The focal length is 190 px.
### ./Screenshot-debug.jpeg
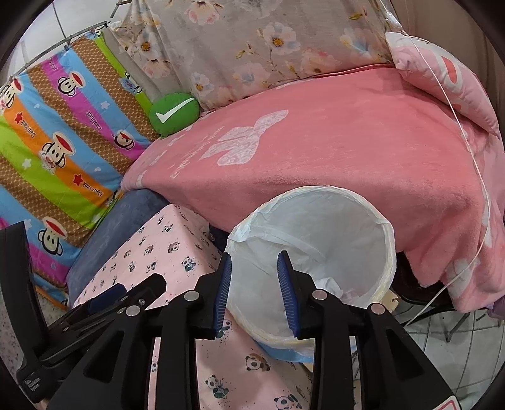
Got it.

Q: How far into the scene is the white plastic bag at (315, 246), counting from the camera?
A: 16.2 inches
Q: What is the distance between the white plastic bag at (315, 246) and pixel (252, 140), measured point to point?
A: 12.2 inches
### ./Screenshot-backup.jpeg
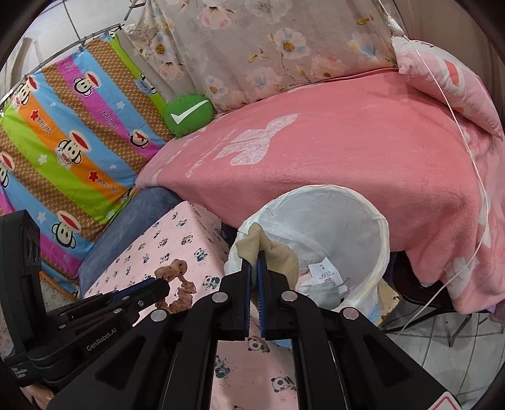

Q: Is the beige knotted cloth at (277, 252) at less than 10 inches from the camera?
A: yes
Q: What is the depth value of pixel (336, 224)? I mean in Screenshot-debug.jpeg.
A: 13.4 inches
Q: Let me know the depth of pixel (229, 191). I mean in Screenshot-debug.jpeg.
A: 18.0 inches
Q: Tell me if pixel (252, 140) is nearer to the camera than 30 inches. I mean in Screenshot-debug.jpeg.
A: yes
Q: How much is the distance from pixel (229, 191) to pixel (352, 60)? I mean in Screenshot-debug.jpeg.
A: 29.7 inches
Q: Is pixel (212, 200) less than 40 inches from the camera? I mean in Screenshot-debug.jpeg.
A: yes
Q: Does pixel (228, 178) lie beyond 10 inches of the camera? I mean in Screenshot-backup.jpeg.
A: yes
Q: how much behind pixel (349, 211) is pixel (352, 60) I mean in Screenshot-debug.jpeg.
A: 10.1 inches
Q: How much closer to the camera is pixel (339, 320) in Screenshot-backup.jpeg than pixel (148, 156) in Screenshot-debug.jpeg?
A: 37.8 inches
